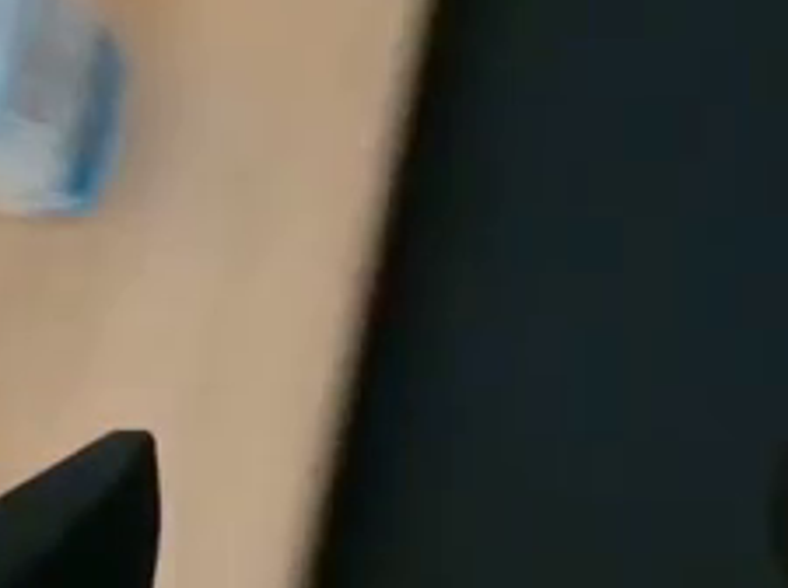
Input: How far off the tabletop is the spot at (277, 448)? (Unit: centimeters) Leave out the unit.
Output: 0.0
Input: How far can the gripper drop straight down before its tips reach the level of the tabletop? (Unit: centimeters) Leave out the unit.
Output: 13.9
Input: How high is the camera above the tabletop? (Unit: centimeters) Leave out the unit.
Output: 24.9
